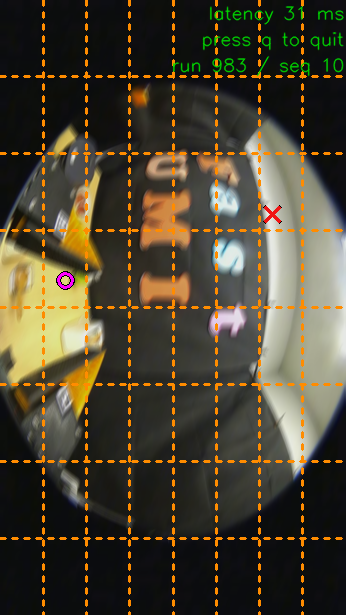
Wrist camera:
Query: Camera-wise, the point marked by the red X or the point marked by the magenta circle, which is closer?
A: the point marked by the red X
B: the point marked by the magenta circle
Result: B
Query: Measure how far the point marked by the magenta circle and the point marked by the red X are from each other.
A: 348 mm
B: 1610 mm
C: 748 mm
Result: B
